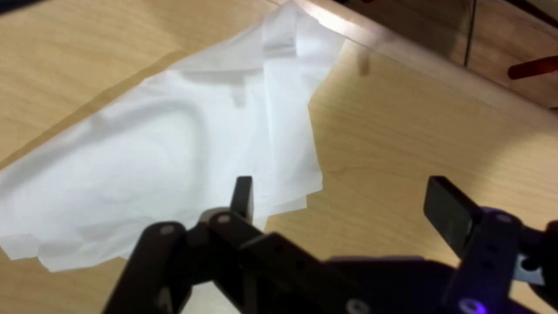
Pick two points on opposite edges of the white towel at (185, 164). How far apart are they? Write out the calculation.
Real size ≈ 24.1 cm
Endpoints: (12, 259), (310, 97)
Size in pixels = sqrt((310 - 12)^2 + (259 - 97)^2) = 339 px
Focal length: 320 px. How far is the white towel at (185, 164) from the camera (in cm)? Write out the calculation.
Depth = focal length * real size / size in pixels = 320 * 24.1 / 339 = 22.7 cm
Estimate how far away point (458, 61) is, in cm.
113.1
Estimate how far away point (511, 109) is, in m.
0.284
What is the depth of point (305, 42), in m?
0.232
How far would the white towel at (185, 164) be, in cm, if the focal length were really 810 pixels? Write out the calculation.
Depth = focal length * real size / size in pixels = 810 * 24.1 / 339 = 57.6 cm
